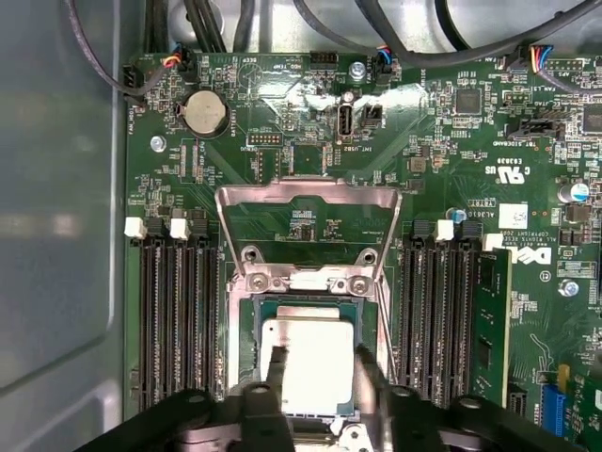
please estimate depth for the point at (289, 327)
I need it in mm. A rough figure will do.
172 mm.
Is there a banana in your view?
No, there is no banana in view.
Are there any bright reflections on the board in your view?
Yes, there are glossy white reflections on the upper part of the board.
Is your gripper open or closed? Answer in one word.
Open
